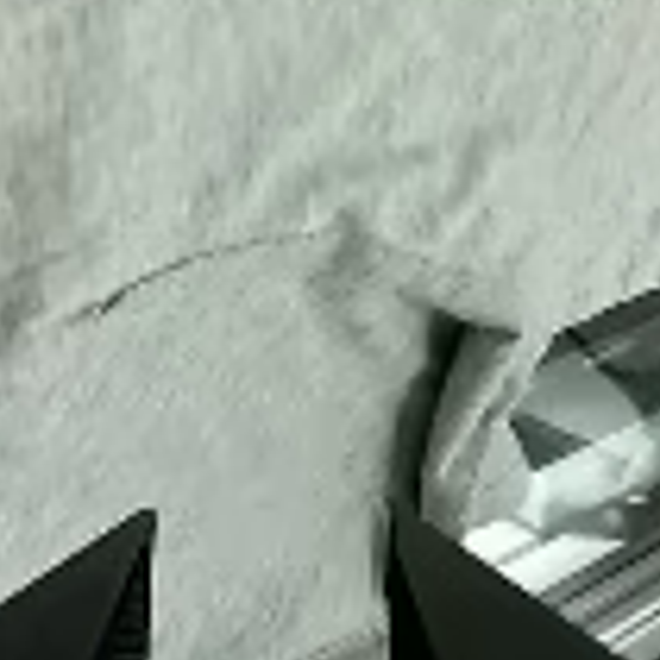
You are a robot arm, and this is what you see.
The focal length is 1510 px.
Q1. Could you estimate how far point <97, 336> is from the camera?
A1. Approximately 29.7 centimeters.

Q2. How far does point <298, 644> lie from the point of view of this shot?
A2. Close to 40.8 centimeters.

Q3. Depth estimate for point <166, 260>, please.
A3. Maybe 29.9 centimeters.

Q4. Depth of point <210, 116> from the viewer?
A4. Close to 28.5 centimeters.

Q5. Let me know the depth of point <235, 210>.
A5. Its depth is about 30.5 centimeters.

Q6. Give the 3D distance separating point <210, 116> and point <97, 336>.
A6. 4.9 centimeters

